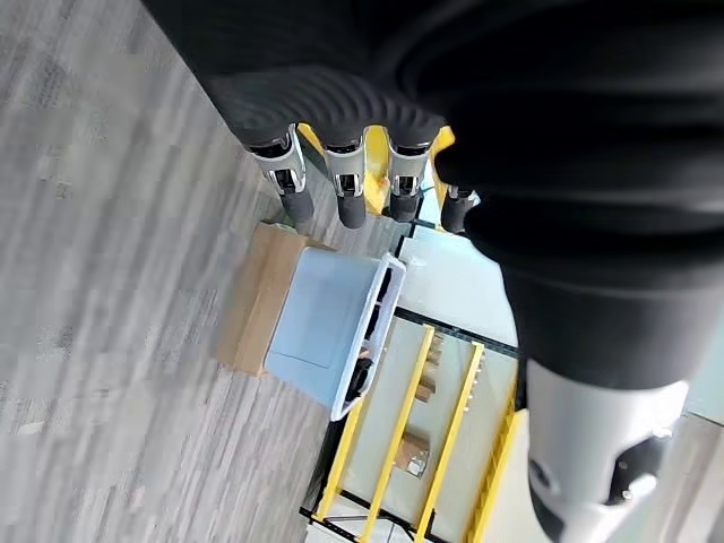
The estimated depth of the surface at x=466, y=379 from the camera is 205.2 cm.
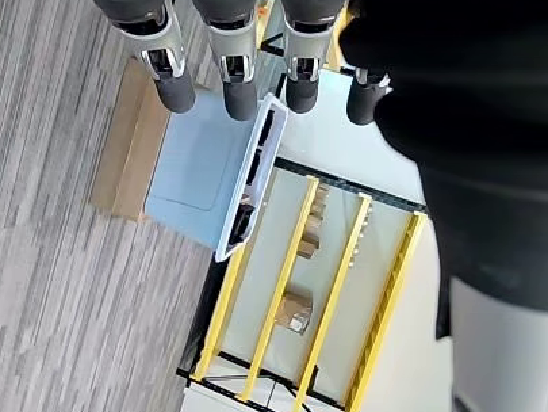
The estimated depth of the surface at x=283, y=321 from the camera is 225.1 cm.
